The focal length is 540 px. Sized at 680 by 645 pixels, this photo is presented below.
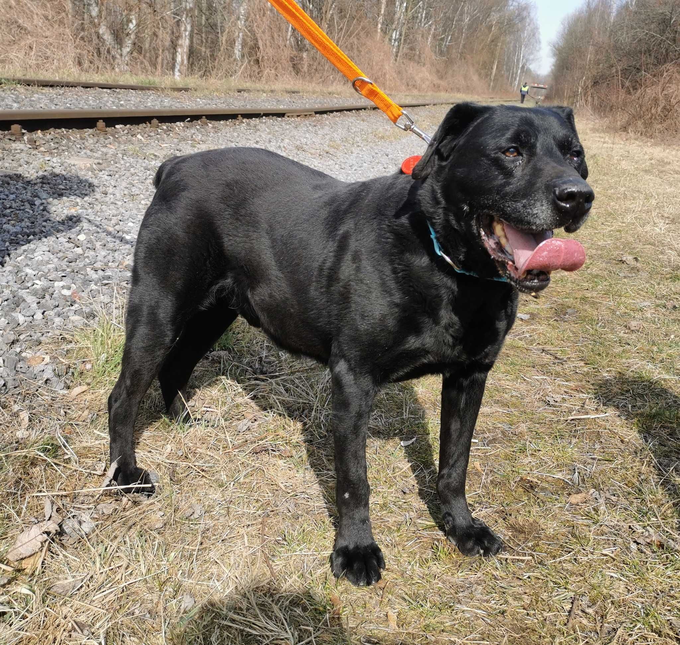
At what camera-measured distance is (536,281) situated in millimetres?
1906

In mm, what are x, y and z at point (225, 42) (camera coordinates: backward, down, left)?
(-18531, -9571, 3918)

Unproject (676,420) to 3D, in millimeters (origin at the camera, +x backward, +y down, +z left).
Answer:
(-3266, 592, -2027)

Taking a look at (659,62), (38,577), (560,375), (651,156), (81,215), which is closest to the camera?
(38,577)

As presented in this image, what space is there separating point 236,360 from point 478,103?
226 centimetres

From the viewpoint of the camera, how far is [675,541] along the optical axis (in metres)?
2.41

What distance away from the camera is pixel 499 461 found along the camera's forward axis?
296 centimetres

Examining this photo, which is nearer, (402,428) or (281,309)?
(281,309)

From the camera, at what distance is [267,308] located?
2627 mm

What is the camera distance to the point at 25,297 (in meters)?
3.41

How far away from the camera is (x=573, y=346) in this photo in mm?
4164

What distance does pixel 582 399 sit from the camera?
3.50 m

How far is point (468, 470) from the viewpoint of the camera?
2920 millimetres

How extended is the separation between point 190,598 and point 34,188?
13.9 ft

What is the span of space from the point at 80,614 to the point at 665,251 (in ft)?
22.1

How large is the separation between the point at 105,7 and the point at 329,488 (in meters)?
16.6

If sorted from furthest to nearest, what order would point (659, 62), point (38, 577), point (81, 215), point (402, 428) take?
point (659, 62) → point (81, 215) → point (402, 428) → point (38, 577)

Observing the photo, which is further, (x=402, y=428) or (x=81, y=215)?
(x=81, y=215)

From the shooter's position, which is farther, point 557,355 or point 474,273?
point 557,355

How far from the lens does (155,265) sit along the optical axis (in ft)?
8.54

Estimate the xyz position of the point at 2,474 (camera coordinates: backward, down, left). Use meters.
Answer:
(-2.36, 0.66, 1.47)

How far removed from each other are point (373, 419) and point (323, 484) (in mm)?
641

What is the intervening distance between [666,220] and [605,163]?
527cm
